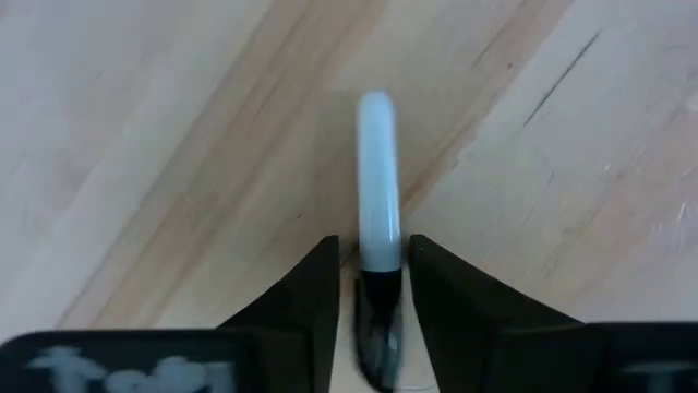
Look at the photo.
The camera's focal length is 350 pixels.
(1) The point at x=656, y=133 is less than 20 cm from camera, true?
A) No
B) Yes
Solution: B
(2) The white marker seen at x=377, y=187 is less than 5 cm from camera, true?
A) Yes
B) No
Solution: B
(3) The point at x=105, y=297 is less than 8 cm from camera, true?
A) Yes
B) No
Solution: B
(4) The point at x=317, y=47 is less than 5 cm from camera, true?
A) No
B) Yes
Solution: A
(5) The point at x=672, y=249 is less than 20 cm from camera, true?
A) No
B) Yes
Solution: B
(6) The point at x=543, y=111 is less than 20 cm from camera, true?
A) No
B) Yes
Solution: B
